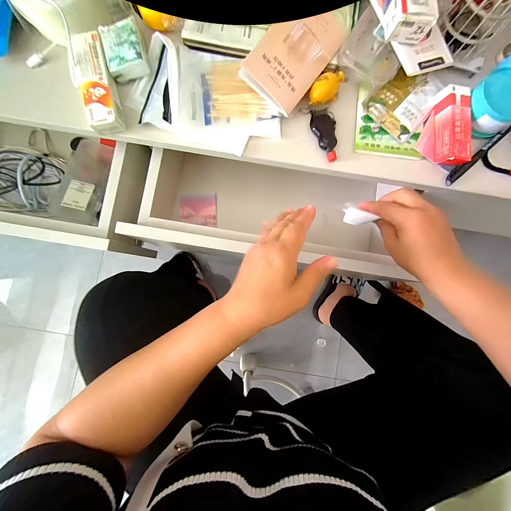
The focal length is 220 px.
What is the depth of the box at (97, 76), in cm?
32.3
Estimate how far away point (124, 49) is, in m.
0.315
